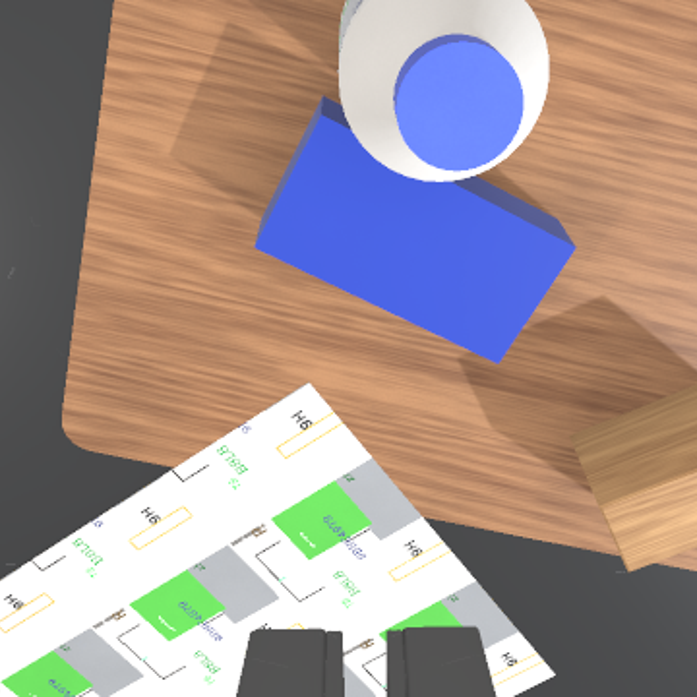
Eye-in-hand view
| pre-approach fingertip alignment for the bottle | Right: 2.0 cm; up: 3.9 cm. |
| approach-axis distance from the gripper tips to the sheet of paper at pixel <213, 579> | 24.8 cm. |
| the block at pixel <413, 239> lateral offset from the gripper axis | Right: 2.1 cm. |
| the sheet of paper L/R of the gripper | Left. |
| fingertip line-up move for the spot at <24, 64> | Left: 11.9 cm; up: 1.7 cm. |
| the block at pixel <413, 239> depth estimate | 32.5 cm. |
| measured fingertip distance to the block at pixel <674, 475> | 26.8 cm. |
